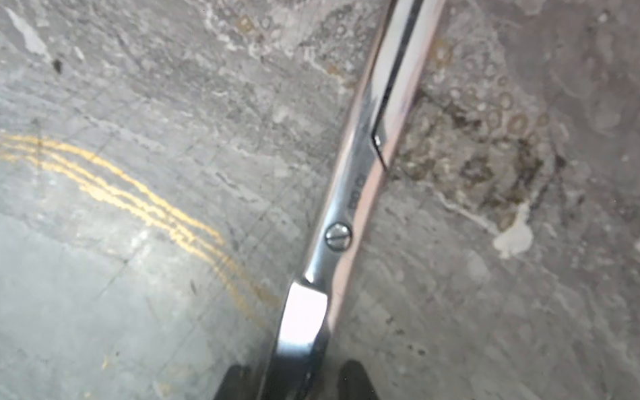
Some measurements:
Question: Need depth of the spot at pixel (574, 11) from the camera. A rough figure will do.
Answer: 0.09 m.

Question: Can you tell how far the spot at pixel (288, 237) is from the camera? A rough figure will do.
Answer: 0.10 m.

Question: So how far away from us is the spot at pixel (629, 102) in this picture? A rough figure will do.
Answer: 0.09 m.

